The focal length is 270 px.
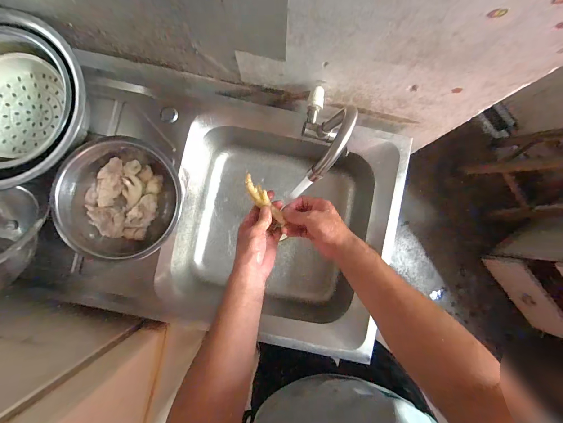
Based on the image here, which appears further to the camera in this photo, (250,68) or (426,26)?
(250,68)

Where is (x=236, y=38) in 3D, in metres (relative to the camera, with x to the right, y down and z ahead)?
(-0.076, -0.291, 0.463)

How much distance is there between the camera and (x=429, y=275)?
1.434m

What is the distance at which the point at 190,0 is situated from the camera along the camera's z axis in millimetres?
395

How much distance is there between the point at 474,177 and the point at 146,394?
5.666 feet

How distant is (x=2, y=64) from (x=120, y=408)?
725 mm

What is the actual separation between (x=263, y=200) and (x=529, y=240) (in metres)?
1.438

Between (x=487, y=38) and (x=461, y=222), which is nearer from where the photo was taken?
(x=487, y=38)

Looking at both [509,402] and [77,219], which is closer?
[509,402]

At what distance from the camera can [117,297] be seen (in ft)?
2.012

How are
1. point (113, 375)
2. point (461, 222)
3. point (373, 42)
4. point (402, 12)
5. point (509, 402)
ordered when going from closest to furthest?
point (509, 402) → point (402, 12) → point (373, 42) → point (113, 375) → point (461, 222)

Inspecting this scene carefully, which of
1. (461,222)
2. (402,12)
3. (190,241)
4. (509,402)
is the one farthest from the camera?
(461,222)

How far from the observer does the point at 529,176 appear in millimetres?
1224

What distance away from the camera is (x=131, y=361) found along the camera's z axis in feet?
1.635

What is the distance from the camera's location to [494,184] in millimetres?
1400

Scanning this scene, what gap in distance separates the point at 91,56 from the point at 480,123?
1778 mm

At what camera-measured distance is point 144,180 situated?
0.581 m

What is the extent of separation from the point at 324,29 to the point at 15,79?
0.665 metres

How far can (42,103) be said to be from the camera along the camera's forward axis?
1.977ft

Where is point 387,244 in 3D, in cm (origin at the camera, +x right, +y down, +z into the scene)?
(23.2, 7.1, 59.7)

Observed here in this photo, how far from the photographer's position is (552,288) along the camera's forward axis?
1.147 meters

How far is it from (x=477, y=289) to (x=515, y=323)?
0.710ft

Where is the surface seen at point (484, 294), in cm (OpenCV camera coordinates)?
(112.4, 46.3, 152.2)
